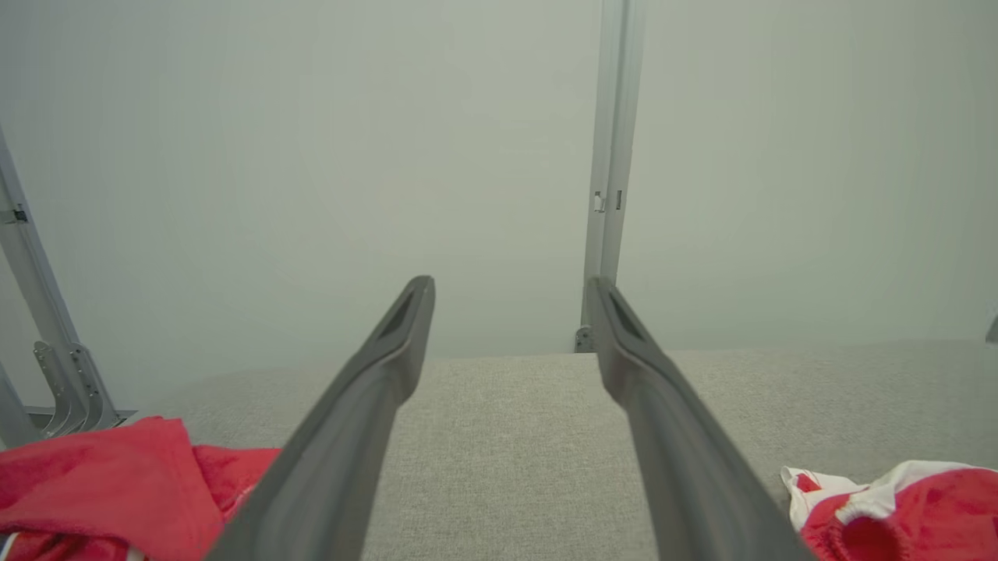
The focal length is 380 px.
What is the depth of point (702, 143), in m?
0.65
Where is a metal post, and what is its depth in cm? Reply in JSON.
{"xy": [611, 156], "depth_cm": 64.8}
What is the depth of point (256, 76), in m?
0.57
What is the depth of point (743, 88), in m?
0.62
